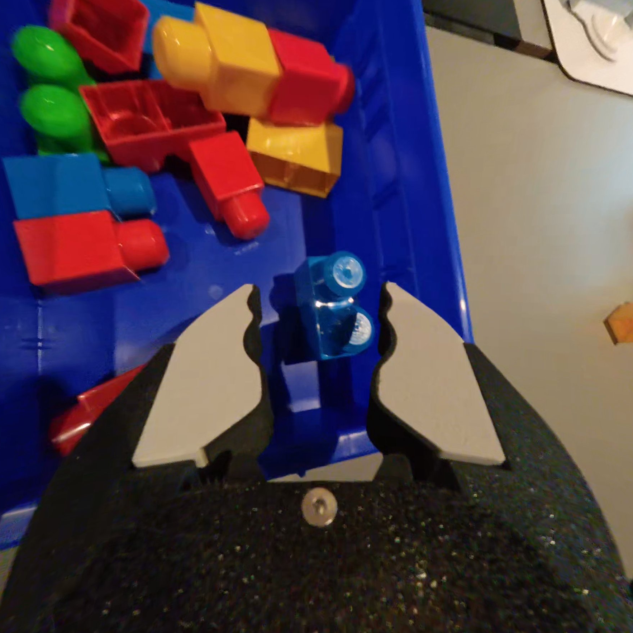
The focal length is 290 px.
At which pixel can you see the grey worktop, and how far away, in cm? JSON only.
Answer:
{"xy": [536, 228], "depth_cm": 30.3}

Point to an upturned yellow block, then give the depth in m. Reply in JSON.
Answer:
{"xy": [294, 157], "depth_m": 0.188}

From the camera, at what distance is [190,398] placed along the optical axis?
7.4 cm

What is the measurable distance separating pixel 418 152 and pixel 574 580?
16.1 centimetres

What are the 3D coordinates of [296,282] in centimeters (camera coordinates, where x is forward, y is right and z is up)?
(20.3, -1.3, 2.4)

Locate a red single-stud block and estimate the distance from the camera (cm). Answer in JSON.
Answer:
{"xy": [231, 183], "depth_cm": 17.2}

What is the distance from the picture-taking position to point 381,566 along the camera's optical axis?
0.044m

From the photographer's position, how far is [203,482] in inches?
2.57

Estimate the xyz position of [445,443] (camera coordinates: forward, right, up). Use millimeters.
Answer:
(64, 29, -28)

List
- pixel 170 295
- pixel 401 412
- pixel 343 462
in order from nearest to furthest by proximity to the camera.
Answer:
pixel 401 412 < pixel 170 295 < pixel 343 462

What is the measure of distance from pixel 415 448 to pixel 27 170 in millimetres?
206

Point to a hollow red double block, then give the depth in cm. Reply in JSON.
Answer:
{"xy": [149, 120], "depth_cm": 17.2}

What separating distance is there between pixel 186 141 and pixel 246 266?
0.080 meters

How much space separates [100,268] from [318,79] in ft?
0.520

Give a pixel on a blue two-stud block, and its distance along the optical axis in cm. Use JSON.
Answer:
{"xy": [328, 310], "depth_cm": 17.3}

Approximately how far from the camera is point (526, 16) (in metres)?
0.344

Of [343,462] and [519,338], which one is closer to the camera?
[343,462]

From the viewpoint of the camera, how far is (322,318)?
172mm

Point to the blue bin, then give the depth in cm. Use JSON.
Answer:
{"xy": [399, 161], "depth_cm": 15.8}

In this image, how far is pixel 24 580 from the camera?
46 mm

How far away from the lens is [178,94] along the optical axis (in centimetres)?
16.6

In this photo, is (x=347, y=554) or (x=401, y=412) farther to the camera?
(x=401, y=412)

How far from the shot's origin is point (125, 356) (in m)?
0.174
